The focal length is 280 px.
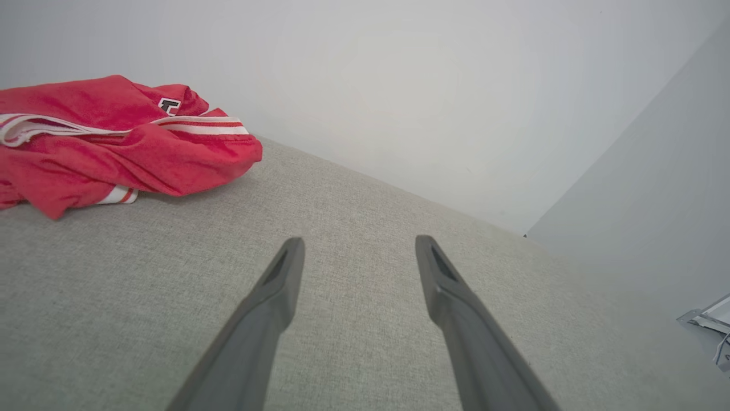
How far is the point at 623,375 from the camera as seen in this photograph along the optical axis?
281 millimetres

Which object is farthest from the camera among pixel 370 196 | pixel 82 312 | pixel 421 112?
pixel 421 112

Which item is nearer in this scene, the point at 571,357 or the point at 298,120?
the point at 571,357

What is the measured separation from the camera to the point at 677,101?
0.542 m

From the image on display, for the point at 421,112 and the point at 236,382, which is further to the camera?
the point at 421,112

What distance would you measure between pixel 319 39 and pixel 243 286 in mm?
438

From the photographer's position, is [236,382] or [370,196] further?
[370,196]

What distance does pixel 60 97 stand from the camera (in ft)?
0.743

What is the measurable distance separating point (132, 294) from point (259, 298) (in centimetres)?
16.6

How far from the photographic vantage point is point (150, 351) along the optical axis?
16.2 cm

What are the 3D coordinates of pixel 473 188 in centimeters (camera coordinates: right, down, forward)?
(25.9, -1.8, 66.2)

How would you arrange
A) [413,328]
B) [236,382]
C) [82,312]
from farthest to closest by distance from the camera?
[413,328]
[82,312]
[236,382]

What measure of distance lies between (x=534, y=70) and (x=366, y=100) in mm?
321

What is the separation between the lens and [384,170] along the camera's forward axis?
62.7 centimetres

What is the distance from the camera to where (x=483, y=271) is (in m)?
0.334

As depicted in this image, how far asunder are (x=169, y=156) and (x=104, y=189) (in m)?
0.056

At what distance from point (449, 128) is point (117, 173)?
534 mm

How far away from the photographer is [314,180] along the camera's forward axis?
0.365 m

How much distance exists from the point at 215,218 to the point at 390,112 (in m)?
0.404

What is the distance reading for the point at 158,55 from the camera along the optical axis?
48.8cm

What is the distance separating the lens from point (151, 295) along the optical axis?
0.606 ft

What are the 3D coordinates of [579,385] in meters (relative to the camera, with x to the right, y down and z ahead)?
(0.201, 0.176, 0.251)

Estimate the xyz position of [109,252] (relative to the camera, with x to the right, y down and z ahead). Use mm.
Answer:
(-183, 41, 197)
